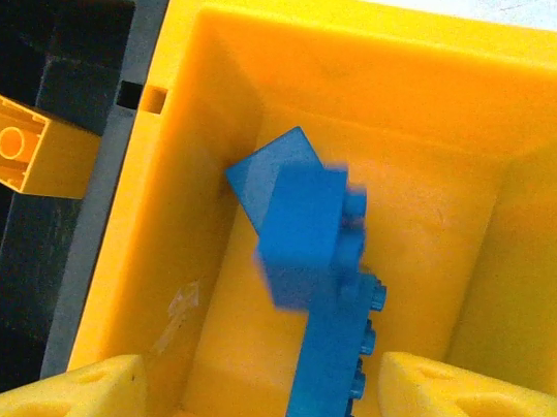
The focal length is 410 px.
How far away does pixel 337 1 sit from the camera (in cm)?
9.9

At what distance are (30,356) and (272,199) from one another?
14.6 centimetres

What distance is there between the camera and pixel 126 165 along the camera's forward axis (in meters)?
0.106

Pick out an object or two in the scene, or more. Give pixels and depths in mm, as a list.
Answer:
- yellow-orange bin (445,108): 127 mm
- long blue brick (337,377): 136 mm
- blurred blue brick (306,222): 135 mm
- yellow brick (33,159): 152 mm

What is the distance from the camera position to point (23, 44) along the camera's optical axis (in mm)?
186

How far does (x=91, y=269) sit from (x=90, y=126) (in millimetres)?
115

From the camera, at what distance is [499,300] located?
0.126 m

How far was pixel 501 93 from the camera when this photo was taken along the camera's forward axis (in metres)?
0.108

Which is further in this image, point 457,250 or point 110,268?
point 457,250

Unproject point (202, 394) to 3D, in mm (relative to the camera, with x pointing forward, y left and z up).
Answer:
(177, 34, -84)

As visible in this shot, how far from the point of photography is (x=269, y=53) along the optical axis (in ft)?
0.395

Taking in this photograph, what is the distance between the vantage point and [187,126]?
11.3 centimetres

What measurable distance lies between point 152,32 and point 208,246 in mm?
78

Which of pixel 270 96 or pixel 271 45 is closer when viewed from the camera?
pixel 271 45

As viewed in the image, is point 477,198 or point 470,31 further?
point 477,198

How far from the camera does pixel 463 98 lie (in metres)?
0.116

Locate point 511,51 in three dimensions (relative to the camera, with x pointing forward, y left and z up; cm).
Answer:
(9.2, -5.1, 3.4)

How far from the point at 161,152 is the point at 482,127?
10.0 centimetres
